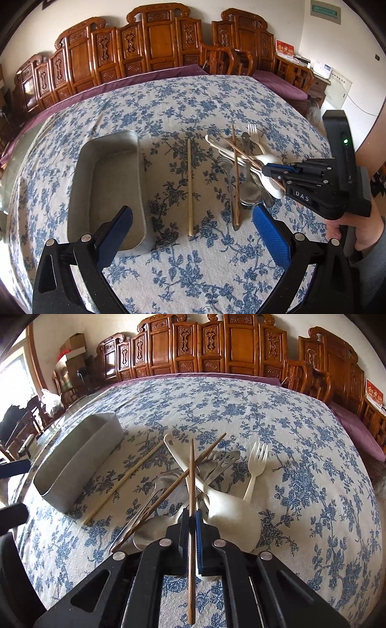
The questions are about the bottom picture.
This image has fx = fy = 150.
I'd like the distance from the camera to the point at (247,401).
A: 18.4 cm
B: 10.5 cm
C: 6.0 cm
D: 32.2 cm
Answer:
D
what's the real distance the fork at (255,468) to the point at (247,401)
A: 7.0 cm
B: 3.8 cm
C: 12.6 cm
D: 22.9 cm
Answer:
D
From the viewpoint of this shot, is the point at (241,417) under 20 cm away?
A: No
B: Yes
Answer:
A
